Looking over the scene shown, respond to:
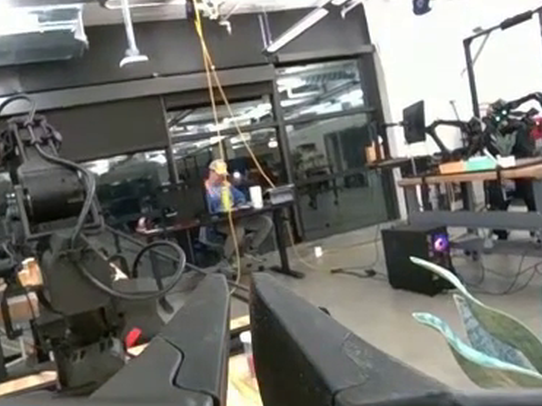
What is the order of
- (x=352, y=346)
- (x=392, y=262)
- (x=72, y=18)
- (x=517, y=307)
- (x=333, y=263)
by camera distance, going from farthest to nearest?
(x=333, y=263) → (x=72, y=18) → (x=392, y=262) → (x=517, y=307) → (x=352, y=346)

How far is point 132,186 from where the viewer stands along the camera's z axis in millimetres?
4901

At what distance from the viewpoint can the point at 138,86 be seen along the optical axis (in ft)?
16.51

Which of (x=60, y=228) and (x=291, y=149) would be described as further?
(x=291, y=149)

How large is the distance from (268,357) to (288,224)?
5.44 m

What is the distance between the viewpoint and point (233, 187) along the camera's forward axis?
491.8 cm

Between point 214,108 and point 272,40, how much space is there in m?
1.10

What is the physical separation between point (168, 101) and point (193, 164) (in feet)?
2.42

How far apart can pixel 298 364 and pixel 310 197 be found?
561.4 centimetres

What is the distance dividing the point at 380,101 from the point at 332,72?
27.41 inches

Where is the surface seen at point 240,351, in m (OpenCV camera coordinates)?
(-0.053, 0.246, 0.783)

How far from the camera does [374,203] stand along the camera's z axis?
5946 millimetres

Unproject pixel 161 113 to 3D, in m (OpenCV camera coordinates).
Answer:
(-1.203, -0.980, 5.103)

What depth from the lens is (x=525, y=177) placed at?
3.18 m

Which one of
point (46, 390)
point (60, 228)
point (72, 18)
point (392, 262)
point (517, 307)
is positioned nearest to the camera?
point (60, 228)

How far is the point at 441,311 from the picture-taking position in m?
3.27

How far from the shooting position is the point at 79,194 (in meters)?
0.48

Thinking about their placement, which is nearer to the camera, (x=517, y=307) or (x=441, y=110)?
(x=517, y=307)

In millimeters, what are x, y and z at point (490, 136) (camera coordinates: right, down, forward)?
(1553, -474, 3682)

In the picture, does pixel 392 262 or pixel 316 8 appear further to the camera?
pixel 316 8

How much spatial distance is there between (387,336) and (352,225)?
9.386 ft

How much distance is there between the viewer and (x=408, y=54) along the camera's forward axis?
19.029 feet

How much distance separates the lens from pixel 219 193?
4.75 meters
